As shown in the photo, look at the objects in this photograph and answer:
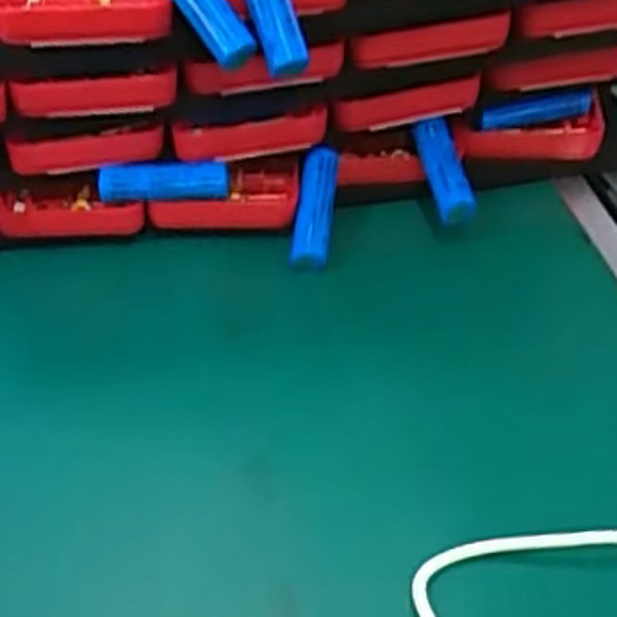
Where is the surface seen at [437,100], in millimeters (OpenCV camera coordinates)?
(52, -84, 419)

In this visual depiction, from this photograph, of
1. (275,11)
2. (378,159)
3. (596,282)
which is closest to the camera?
(275,11)

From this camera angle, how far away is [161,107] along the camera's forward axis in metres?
0.387

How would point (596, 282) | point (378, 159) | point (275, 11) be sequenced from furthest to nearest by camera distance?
point (378, 159), point (596, 282), point (275, 11)

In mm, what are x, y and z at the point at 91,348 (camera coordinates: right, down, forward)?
(-89, 16, 409)

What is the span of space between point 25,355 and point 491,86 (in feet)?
0.725

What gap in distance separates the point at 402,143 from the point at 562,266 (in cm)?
8.6

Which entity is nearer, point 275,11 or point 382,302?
point 275,11

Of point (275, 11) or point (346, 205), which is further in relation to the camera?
point (346, 205)

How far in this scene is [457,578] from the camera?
0.959 feet

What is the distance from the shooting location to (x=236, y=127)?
1.314 feet

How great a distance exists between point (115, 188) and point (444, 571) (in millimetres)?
198

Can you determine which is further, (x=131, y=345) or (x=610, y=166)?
(x=610, y=166)

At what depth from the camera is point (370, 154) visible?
43.5 centimetres

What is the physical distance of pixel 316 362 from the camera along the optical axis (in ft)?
1.300

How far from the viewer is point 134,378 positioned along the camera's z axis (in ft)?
1.332

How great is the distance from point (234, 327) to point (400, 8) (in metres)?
0.137

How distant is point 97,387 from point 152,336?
3.1cm

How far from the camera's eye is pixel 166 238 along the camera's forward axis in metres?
0.416

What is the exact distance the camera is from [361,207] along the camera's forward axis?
445 millimetres

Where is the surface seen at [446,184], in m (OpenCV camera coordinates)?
(0.055, -0.050, 0.412)

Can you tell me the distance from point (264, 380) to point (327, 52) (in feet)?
0.418

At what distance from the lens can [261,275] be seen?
0.412m
